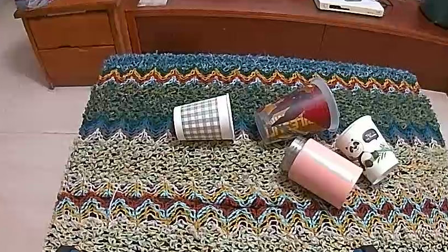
**Could you check which is nearer to the camera, the TV cabinet or the knitted zigzag cloth?**
the knitted zigzag cloth

**How long do you think the checked cup near column 204, row 117 is, in cm?**
approx. 8.6 centimeters

**Does the checked cup near column 204, row 117 fit in 3.5 centimeters of space side to side?**
no

**open gripper how much for the pink tumbler, in cm?**
approx. 6.3 centimeters

**how far away is the panda cup near column 366, row 141 from the red-and-dark patterned cup near column 296, row 111
Use cm.**
approx. 11.2 centimeters

